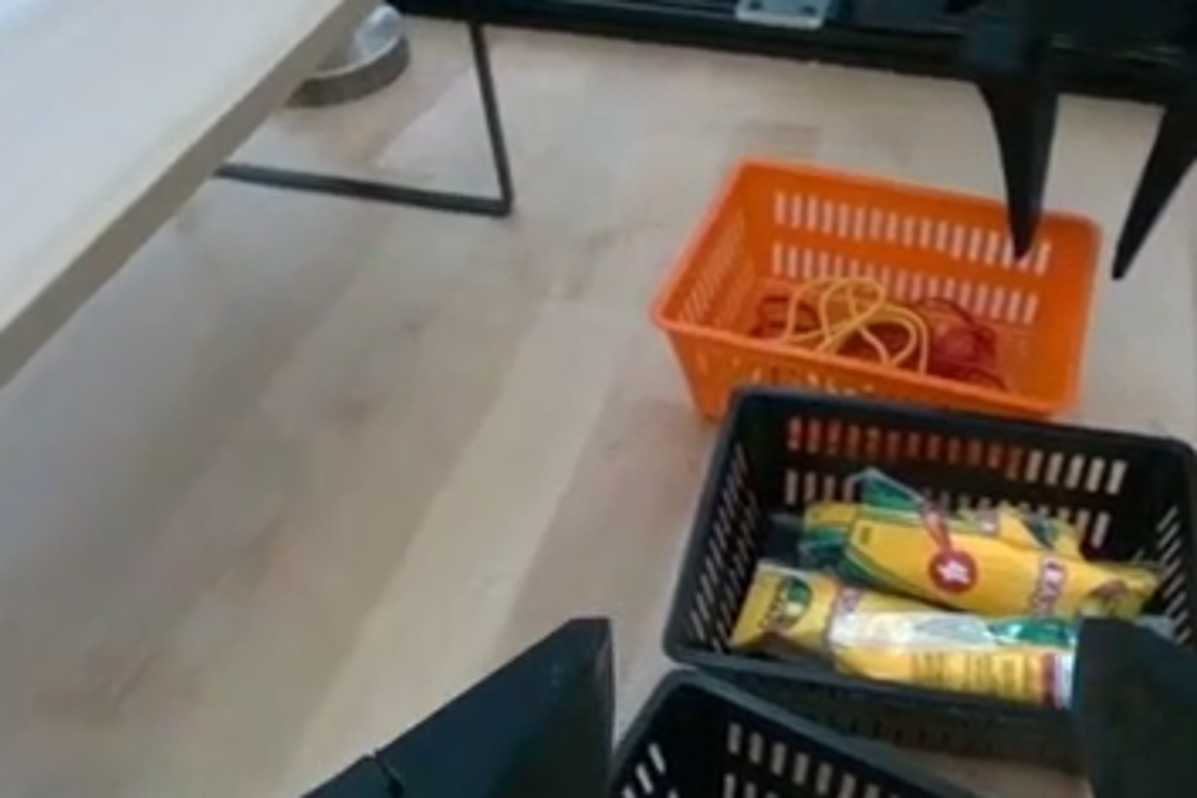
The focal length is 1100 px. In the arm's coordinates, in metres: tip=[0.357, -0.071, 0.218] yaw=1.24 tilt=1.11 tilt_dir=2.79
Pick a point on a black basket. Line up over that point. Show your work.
Black basket: at (1110, 481)
Where the gripper would land: below the picture
Gap right in the picture ~ 0.122 m
Gap up in the picture ~ 0.190 m
Picture right, in the arm's axes = (cos(yaw), sin(yaw)) = (cos(1.24), sin(1.24)) = (0.325, 0.946)
Picture up, in the arm's axes = (-sin(yaw), cos(yaw)) = (-0.946, 0.325)
Move = gap right * picture right + gap up * picture up = 0.122 * (0.325, 0.946) + 0.190 * (-0.946, 0.325) = (-0.140, 0.177) m
New position = tip + move = (0.357, -0.071) + (-0.140, 0.177) = (0.217, 0.106) m
Distance to move = sqrt((-0.140)**2 + 0.177**2) = 0.226 m
Lined up before the move (within 0.02 m)? 0.226 >= 0.02, so no
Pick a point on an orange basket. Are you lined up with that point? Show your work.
Orange basket: at (809, 221)
Where the gripper would land: below the picture
Gap right in the picture ~ 0.027 m
Gap up in the picture ~ 0.340 m
Picture right, in the arm's axes = (cos(yaw), sin(yaw)) = (cos(1.24), sin(1.24)) = (0.325, 0.946)
Picture up, in the arm's axes = (-sin(yaw), cos(yaw)) = (-0.946, 0.325)
Move = gap right * picture right + gap up * picture up = 0.027 * (0.325, 0.946) + 0.340 * (-0.946, 0.325) = (-0.313, 0.136) m
New position = tip + move = (0.357, -0.071) + (-0.313, 0.136) = (0.044, 0.065) m
Distance to move = sqrt((-0.313)**2 + 0.136**2) = 0.341 m
Lined up (within 0.02 m)? 0.341 >= 0.02, so no
